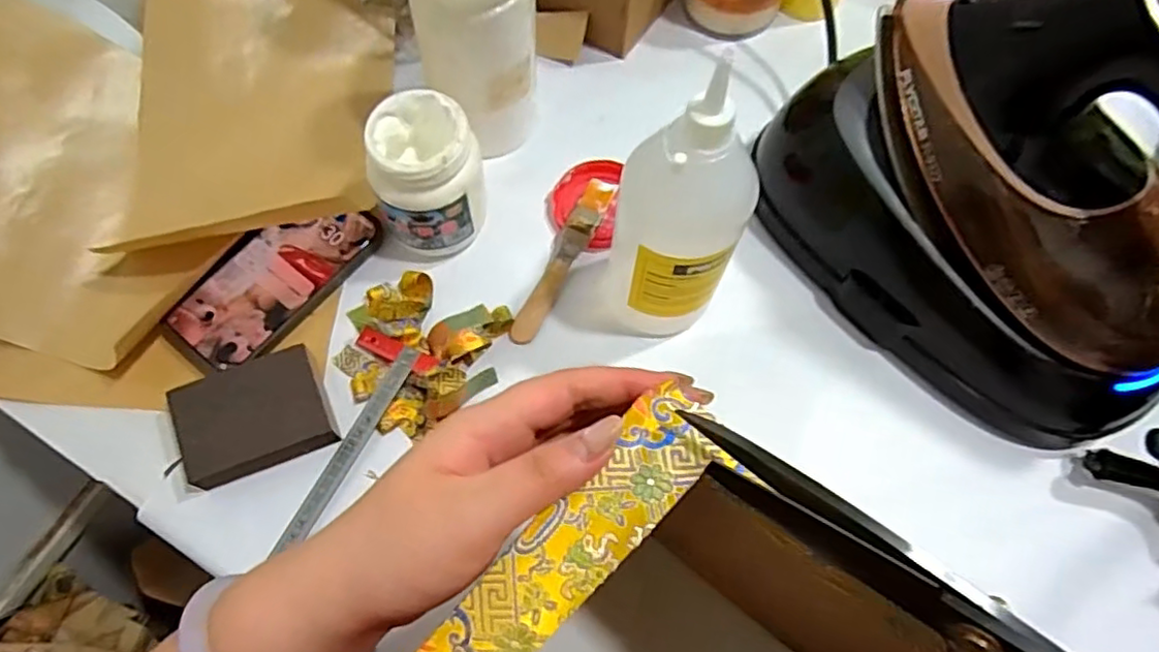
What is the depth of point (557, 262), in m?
0.462
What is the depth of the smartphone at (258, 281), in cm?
47.7
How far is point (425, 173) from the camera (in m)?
0.419
